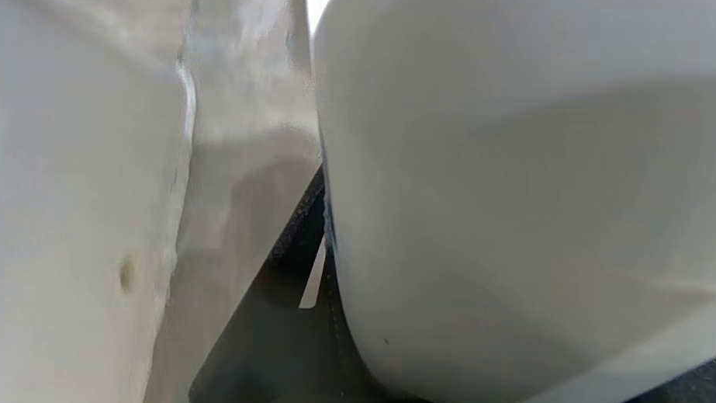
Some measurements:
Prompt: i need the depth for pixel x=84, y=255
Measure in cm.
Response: 22.6

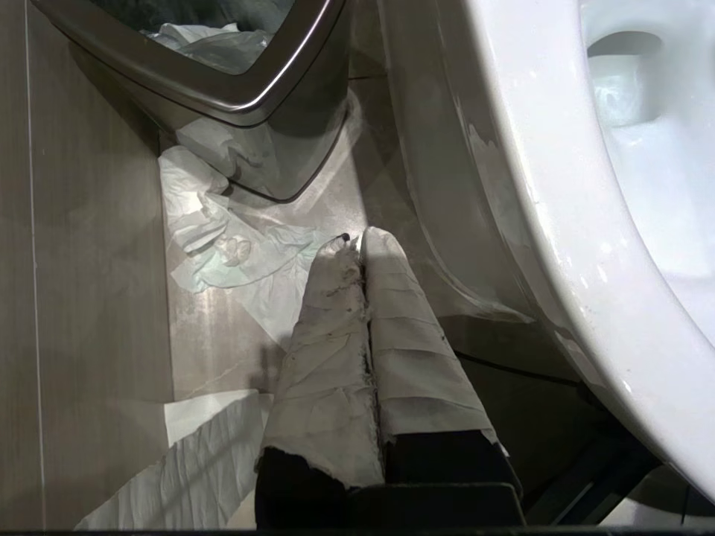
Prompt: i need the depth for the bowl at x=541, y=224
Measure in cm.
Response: 22.2

